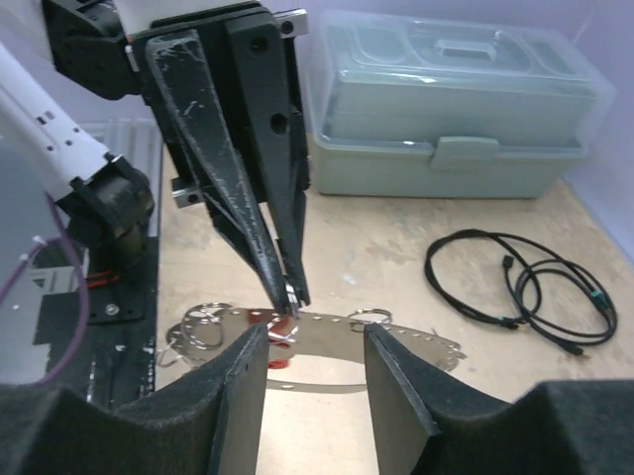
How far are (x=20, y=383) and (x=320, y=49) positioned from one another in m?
0.558

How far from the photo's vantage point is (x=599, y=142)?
2.463ft

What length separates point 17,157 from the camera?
657 mm

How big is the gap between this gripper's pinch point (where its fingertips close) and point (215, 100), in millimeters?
102

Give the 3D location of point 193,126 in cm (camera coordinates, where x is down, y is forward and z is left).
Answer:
(-4.7, 18.2, 5.2)

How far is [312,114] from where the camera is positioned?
64.2 centimetres

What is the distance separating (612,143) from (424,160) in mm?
367

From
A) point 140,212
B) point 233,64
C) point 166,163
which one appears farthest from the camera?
point 166,163

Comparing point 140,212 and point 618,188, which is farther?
point 618,188

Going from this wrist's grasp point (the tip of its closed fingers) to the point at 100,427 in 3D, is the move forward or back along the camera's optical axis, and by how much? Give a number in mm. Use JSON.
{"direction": "back", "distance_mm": 108}

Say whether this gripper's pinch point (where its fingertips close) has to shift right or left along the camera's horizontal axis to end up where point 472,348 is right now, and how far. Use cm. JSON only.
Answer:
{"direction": "right", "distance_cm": 19.7}

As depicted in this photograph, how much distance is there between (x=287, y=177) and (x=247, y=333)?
0.085 metres

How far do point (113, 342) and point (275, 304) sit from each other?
0.378 metres

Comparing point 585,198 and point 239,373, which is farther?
point 585,198

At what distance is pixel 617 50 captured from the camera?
70.7 cm

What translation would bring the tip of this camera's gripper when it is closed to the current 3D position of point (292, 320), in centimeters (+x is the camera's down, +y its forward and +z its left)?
(1.0, 5.2, 1.1)

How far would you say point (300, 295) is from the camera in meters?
0.196

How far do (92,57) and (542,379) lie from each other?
57.2 cm

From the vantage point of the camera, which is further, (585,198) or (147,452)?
(585,198)

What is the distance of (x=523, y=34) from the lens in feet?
2.196

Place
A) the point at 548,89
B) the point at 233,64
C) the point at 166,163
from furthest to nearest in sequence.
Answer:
the point at 166,163 > the point at 548,89 > the point at 233,64

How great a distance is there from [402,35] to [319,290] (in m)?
0.380

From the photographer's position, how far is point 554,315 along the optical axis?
0.590m

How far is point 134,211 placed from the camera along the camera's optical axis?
479 mm

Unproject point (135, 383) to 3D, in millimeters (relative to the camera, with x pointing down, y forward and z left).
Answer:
(159, 466, 198)

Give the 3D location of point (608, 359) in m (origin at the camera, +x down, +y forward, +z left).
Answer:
(0.161, 0.554, -0.384)

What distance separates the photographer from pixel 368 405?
48.0 cm
